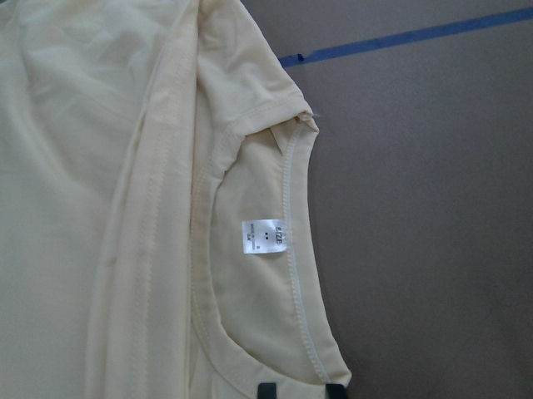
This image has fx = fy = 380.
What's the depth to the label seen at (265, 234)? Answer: 9.1 in
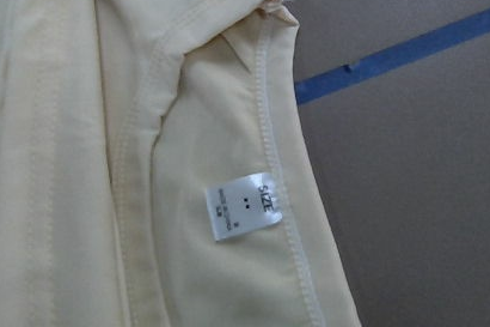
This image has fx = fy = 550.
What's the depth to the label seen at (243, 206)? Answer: 8.0 in
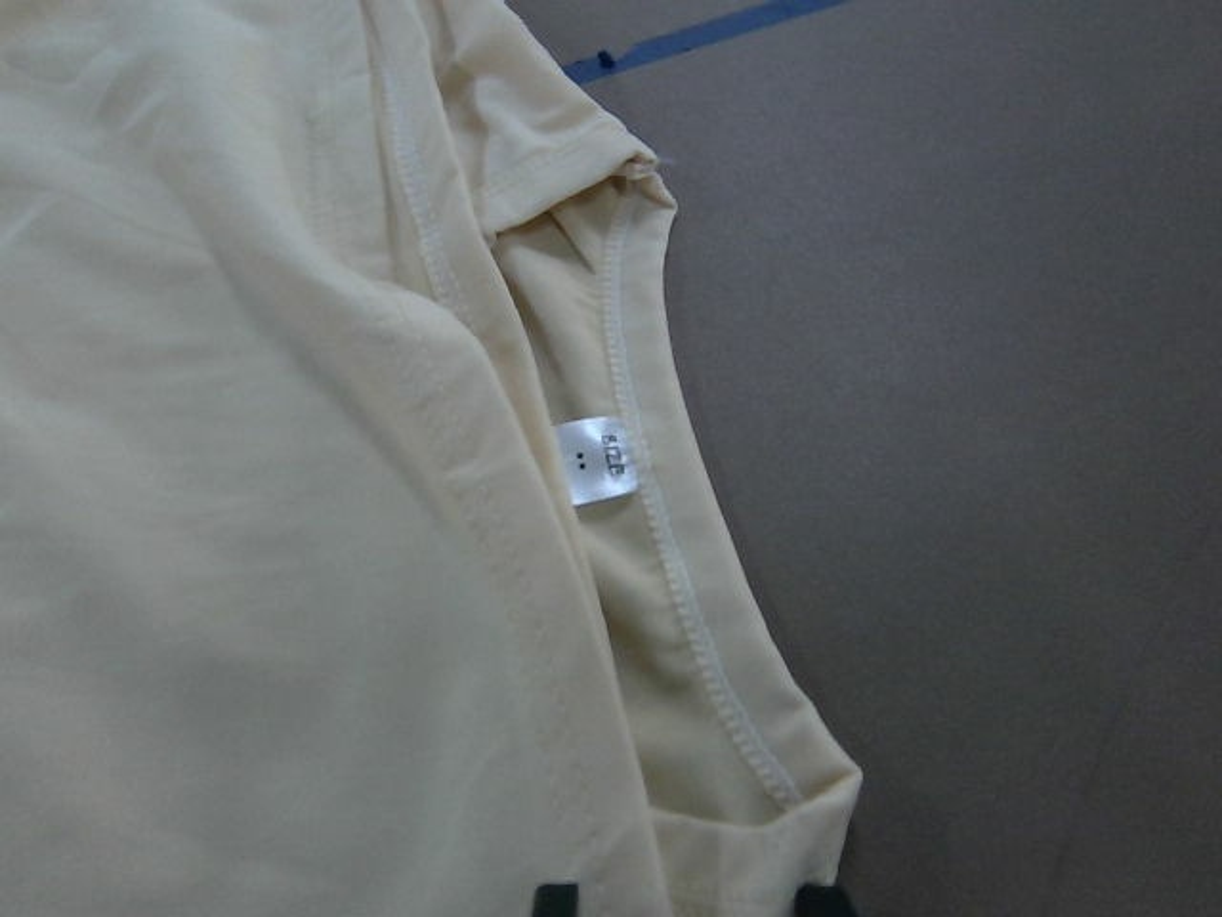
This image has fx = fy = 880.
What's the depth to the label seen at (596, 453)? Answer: 7.9 in
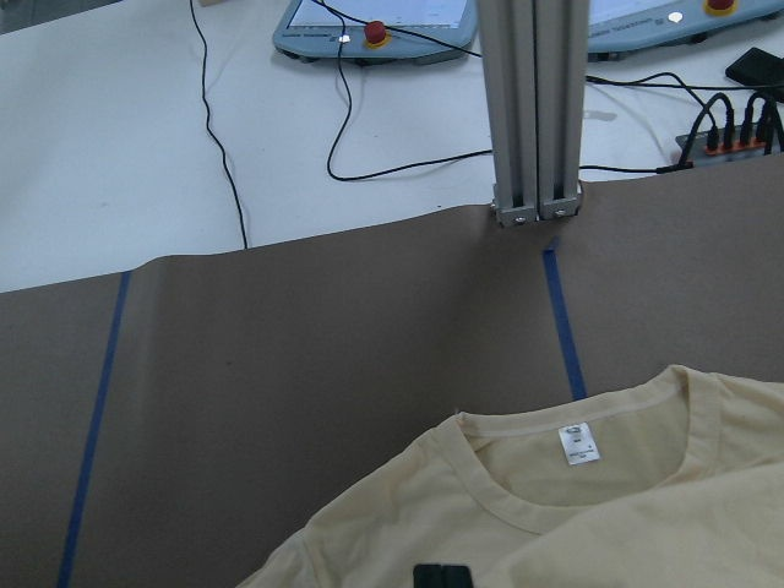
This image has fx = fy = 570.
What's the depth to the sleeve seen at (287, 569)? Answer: 15.3 in
